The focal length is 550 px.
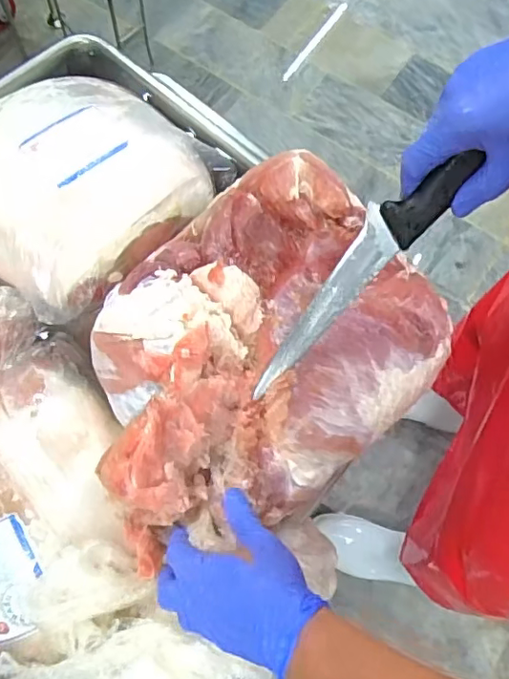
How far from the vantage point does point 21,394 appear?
1.808 feet

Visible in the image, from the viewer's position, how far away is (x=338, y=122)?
1.449 meters

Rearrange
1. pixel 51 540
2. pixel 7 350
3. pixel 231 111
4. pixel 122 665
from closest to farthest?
1. pixel 122 665
2. pixel 51 540
3. pixel 7 350
4. pixel 231 111

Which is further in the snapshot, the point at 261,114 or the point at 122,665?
the point at 261,114

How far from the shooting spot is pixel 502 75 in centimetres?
35.8

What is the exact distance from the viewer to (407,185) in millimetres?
424

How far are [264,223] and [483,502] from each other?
44.4cm

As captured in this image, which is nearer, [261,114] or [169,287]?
[169,287]

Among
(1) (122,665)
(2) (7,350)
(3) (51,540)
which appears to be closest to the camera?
(1) (122,665)

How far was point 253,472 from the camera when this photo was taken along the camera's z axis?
50.4cm

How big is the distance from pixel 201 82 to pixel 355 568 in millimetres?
1238

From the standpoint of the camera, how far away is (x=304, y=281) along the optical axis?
1.716 ft

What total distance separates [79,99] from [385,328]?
0.447 meters

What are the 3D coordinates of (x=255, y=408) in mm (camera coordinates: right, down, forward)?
(1, 64, 519)

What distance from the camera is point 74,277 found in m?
0.587

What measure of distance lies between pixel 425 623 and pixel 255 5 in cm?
164.6

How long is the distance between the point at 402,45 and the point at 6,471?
1614mm

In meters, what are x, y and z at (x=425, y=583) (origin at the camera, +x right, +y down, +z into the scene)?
(0.284, 0.407, 0.959)

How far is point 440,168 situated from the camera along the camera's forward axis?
0.410 m

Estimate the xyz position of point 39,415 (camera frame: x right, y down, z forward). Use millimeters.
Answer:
(-215, 76, 545)

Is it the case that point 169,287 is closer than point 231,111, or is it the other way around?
point 169,287

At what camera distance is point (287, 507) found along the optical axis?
52.1cm

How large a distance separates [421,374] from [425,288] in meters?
0.091
